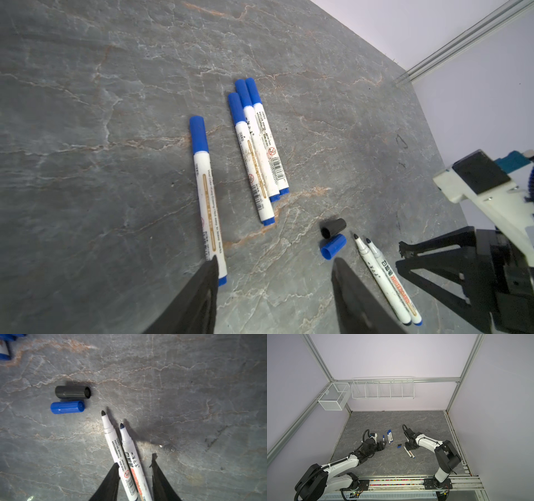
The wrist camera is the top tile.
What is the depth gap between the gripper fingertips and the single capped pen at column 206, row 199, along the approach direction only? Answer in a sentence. Moving straight along its axis, the tool tip reaches the level of the single capped pen at column 206, row 199 after 6.7 centimetres.
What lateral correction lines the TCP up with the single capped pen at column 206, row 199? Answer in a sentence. The left/right gap between the gripper fingers and the single capped pen at column 206, row 199 measures 5.1 centimetres left.
